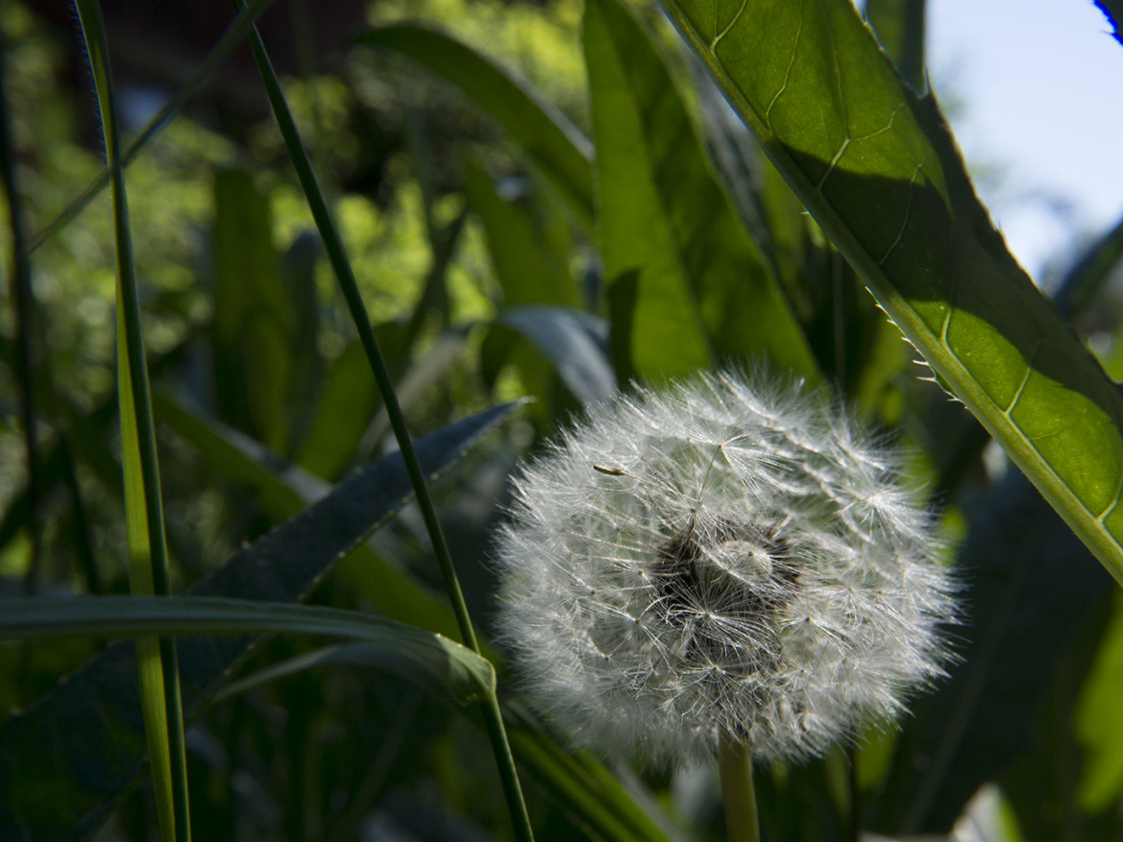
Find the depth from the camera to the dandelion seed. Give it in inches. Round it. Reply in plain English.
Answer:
I'd say 4 inches.
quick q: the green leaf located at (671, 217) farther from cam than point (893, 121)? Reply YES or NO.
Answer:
YES
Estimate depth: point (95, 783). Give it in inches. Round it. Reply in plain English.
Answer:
Estimated at 4 inches.
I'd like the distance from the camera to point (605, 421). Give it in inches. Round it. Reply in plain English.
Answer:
Depth: 4 inches.
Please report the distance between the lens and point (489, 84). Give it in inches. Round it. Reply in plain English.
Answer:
It's roughly 6 inches from the lens.
